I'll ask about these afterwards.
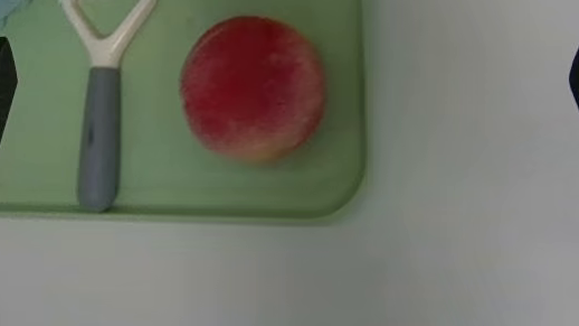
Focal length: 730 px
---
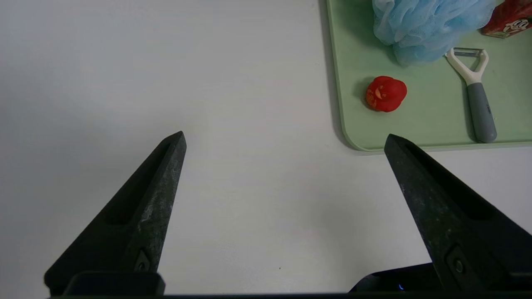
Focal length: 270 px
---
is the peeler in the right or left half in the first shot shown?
Left

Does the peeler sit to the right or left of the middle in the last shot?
Right

